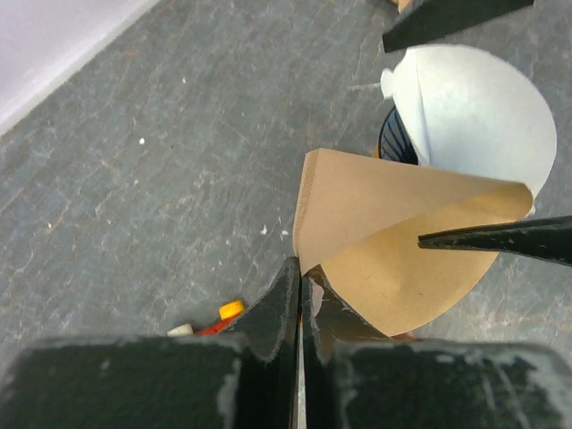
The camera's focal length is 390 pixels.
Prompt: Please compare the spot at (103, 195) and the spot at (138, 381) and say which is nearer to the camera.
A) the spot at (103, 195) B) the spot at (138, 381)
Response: B) the spot at (138, 381)

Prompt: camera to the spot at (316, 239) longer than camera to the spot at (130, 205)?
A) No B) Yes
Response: A) No

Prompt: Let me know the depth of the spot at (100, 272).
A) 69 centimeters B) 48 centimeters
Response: B) 48 centimeters

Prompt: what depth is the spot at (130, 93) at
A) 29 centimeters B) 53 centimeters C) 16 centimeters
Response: B) 53 centimeters

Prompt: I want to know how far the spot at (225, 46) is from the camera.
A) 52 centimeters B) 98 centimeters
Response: A) 52 centimeters

